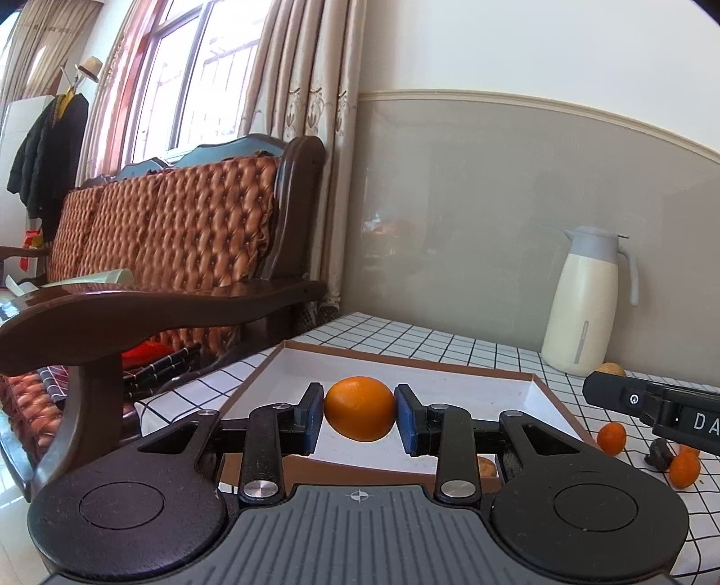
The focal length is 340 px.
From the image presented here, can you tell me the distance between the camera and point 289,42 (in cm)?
68.9

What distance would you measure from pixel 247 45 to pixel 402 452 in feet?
5.229

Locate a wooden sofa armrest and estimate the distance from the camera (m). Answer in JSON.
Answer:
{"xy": [135, 311], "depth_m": 0.331}

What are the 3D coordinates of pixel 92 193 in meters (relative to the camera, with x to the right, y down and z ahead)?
(-1.184, -0.518, 1.070)

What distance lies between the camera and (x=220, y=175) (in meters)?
0.732

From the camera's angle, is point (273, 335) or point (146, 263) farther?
point (146, 263)

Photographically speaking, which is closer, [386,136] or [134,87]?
[386,136]

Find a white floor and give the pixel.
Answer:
[16,544]

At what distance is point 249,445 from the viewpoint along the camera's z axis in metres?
0.077

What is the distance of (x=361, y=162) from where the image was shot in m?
0.772

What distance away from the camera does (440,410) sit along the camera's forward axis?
10.4 centimetres

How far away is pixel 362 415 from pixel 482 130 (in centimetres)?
73.6

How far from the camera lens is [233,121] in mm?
1104

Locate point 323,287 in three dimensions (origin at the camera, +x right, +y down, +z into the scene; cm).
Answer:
(-8.5, -5.5, 78.6)

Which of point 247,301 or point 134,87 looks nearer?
point 247,301

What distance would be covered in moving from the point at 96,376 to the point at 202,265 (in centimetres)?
43.8

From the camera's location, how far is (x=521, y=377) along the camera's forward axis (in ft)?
1.294

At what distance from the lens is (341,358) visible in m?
0.409

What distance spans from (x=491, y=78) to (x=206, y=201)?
75.8cm
